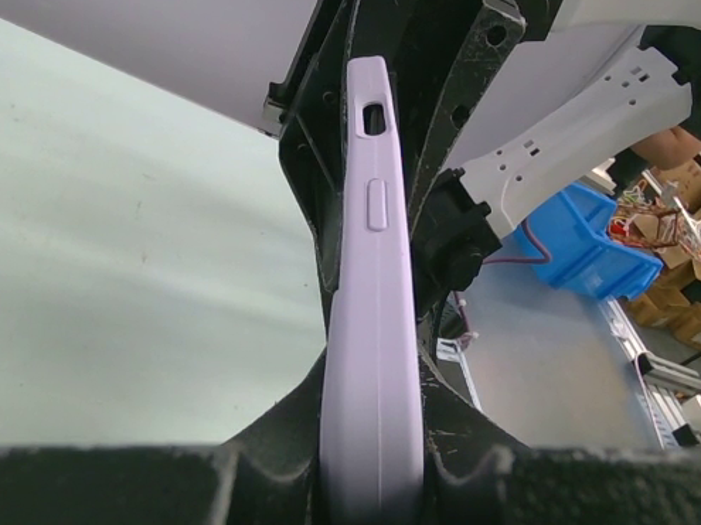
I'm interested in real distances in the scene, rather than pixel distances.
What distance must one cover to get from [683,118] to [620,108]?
0.175 feet

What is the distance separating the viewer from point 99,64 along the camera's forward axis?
23.94 inches

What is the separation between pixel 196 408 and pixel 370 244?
0.321m

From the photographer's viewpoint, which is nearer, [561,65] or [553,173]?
[553,173]

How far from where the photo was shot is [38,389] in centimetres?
33.4

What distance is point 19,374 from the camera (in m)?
0.334

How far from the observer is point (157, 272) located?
447 millimetres

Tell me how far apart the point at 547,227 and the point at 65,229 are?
2.171ft

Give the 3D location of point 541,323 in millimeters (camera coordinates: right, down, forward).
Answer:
(268, 85, 758)

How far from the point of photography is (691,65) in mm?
416

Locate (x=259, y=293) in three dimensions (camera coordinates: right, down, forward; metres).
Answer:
(-0.080, 0.028, 0.495)

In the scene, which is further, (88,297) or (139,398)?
(88,297)

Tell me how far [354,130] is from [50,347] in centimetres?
30.8

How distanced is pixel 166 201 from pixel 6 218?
0.134 metres

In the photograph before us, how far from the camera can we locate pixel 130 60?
2.260 ft

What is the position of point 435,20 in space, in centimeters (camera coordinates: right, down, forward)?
(3.3, -9.4, 21.5)

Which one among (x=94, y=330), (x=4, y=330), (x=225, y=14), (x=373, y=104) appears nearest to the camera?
(x=373, y=104)

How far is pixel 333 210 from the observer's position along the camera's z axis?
0.227m

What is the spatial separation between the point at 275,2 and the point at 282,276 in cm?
35.8

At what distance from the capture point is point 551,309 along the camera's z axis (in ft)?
2.645

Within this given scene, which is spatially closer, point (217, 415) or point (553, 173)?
point (217, 415)

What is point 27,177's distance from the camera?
17.46 inches

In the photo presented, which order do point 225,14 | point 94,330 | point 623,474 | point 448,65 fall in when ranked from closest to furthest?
point 623,474, point 448,65, point 94,330, point 225,14
